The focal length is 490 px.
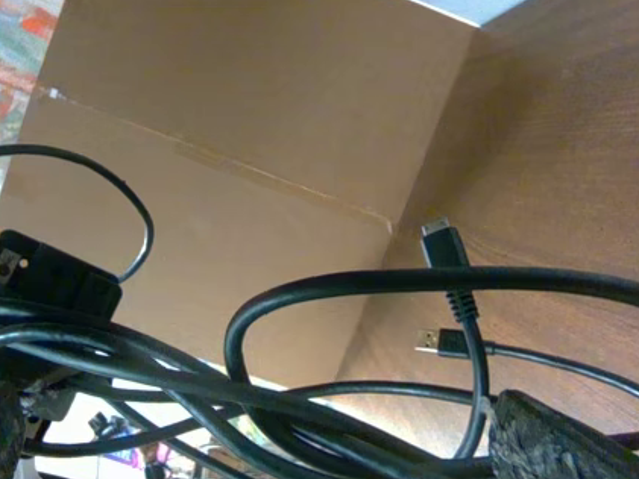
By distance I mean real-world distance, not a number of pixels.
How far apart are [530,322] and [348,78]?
1.950 ft

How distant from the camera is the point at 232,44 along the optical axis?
3.012 feet

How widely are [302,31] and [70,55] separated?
44.7cm

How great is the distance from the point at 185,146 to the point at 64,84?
0.262 m

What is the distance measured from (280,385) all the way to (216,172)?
46.1 cm

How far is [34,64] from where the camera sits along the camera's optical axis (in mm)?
2209

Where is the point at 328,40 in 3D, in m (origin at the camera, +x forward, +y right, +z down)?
(0.941, 0.015, -0.381)

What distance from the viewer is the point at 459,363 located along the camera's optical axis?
643mm

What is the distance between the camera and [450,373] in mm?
653

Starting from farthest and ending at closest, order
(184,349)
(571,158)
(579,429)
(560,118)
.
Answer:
1. (184,349)
2. (560,118)
3. (571,158)
4. (579,429)

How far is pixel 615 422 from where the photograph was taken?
0.413 m

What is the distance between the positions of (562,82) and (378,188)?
0.407m

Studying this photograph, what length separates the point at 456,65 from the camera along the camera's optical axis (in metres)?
0.980

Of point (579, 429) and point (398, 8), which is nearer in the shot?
point (579, 429)

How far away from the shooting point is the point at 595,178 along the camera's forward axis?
1.735 ft

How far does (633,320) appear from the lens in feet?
1.409

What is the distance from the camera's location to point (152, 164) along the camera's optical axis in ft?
3.040

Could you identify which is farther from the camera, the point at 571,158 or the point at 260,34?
the point at 260,34

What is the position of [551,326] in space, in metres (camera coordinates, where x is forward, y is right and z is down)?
(0.515, 0.226, 0.086)

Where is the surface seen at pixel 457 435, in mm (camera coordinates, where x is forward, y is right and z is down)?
(590, 156, 226)

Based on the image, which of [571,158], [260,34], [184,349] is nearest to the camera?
[571,158]

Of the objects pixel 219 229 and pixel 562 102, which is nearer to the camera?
pixel 562 102

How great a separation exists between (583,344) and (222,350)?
0.701m
